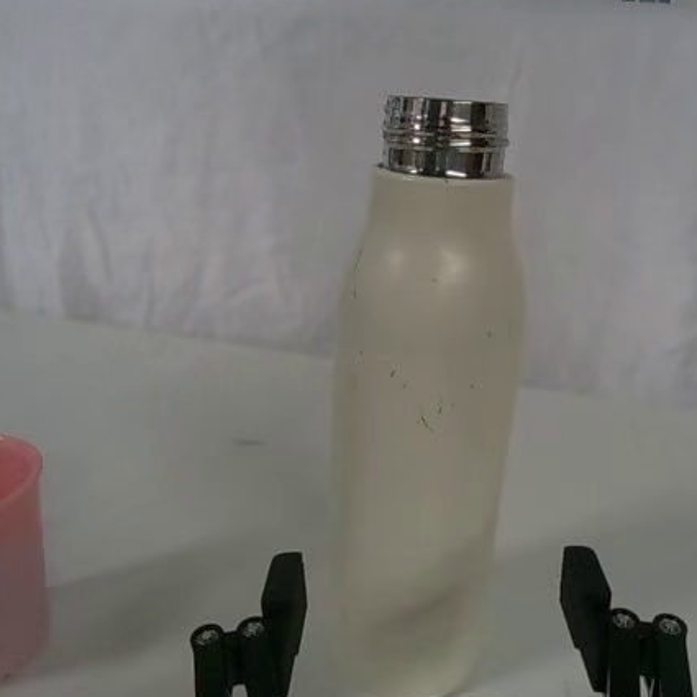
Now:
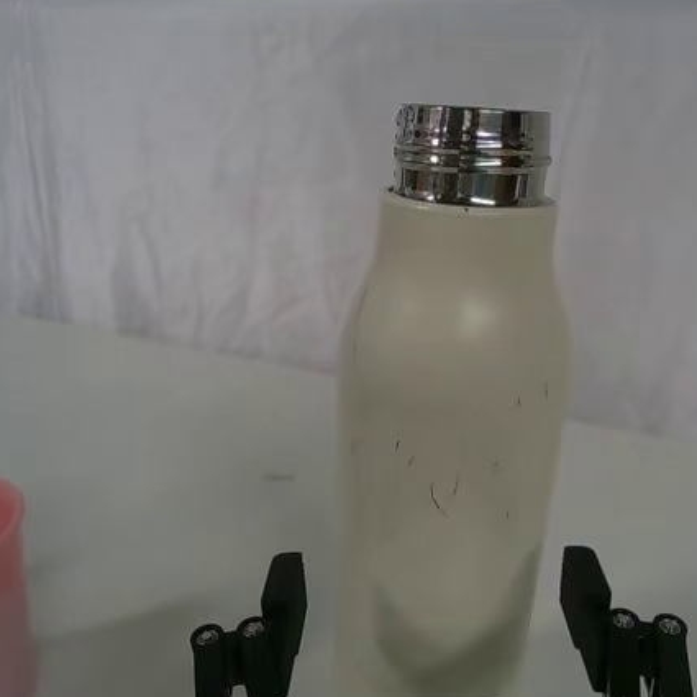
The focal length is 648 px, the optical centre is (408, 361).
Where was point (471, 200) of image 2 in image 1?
[447, 173]
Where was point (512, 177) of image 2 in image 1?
[479, 155]
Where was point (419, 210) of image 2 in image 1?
[405, 181]
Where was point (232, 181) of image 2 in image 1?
[182, 167]
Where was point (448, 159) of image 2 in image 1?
[428, 140]
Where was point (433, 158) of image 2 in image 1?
[416, 139]
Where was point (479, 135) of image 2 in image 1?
[453, 121]
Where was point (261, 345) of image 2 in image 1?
[215, 327]
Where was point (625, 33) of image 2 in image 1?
[551, 31]
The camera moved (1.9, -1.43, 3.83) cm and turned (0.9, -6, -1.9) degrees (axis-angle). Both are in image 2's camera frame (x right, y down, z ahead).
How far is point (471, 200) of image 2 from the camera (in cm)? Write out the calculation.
Match in image 1: (447, 173)
Lens distortion: small
Corrected for the turn = (447, 173) rotated by (-0.9, 6, 1.9) degrees = (522, 184)
Disparity in x = 522 - 471 = 51 px
Pixels from centre = 522 - 408 = 114 px
Depth = (focal length * move right - pixels from centre * move ahead) / disparity = (648 * 1.9 - 114 * 3.83) / 51 = (1231.2 - 436.62) / 51 = 794.58 / 51 = 15.6 cm
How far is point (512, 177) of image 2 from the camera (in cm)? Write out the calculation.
Match in image 1: (479, 155)
Lens distortion: small
Corrected for the turn = (479, 155) rotated by (-0.9, 6, 1.9) degrees = (555, 166)
Disparity in x = 555 - 512 = 43 px
Pixels from centre = 555 - 408 = 147 px
Depth = (focal length * move right - pixels from centre * move ahead) / disparity = (648 * 1.9 - 147 * 3.83) / 43 = (1231.2 - 563.01) / 43 = 668.19 / 43 = 15.5 cm
